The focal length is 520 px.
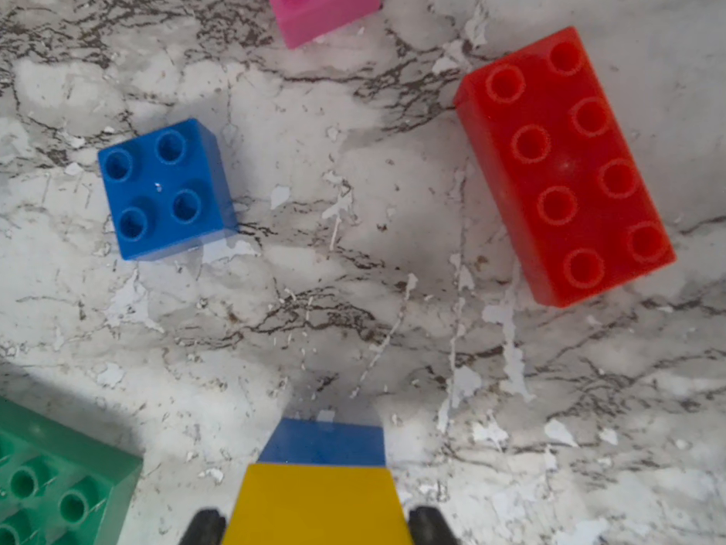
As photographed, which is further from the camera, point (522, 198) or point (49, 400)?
point (49, 400)

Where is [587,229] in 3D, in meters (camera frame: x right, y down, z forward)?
(0.057, -0.011, 0.142)

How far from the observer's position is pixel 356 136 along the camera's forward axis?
0.162 meters

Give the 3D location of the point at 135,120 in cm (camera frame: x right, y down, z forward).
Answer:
(-7.5, -4.7, 16.2)

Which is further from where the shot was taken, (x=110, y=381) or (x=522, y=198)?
(x=110, y=381)

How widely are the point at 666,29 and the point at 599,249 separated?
7.0 cm

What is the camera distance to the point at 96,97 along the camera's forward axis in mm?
162

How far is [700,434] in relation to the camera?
0.162 m

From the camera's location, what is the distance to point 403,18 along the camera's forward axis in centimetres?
16.2

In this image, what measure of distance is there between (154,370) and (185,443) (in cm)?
2.4

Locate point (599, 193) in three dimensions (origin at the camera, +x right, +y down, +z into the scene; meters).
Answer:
(0.060, -0.019, 0.142)

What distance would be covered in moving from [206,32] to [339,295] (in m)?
0.091

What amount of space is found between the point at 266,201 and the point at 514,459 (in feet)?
0.340

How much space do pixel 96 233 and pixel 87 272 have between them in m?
0.012

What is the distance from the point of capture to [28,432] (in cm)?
14.9

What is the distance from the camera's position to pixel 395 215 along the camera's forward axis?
16.2 cm

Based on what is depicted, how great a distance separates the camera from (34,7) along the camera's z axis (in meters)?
0.161

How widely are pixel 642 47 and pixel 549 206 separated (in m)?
0.061

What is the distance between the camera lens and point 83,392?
162mm

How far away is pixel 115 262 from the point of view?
6.38 inches
